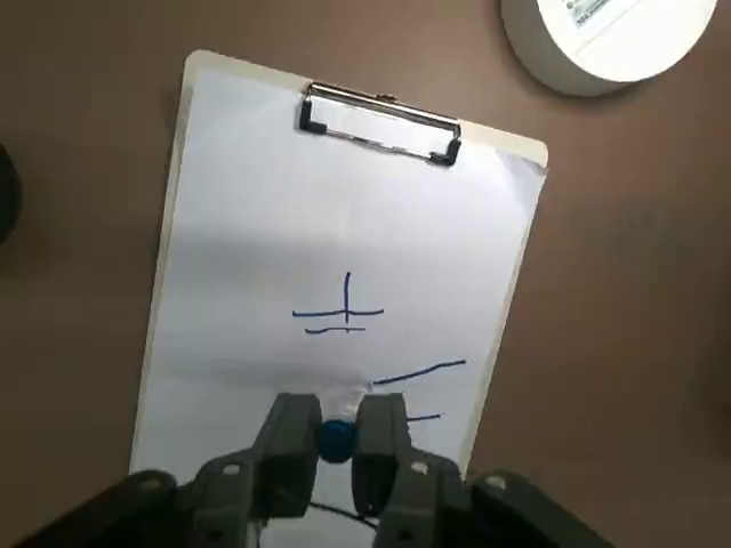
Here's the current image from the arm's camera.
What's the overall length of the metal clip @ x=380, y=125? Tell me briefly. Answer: It comes to about 9.5 centimetres.
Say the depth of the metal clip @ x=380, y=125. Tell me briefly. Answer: It's 25.6 centimetres away.
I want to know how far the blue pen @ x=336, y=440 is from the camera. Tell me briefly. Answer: Close to 13.2 centimetres.
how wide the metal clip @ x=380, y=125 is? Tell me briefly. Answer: The metal clip @ x=380, y=125: about 3.0 centimetres.
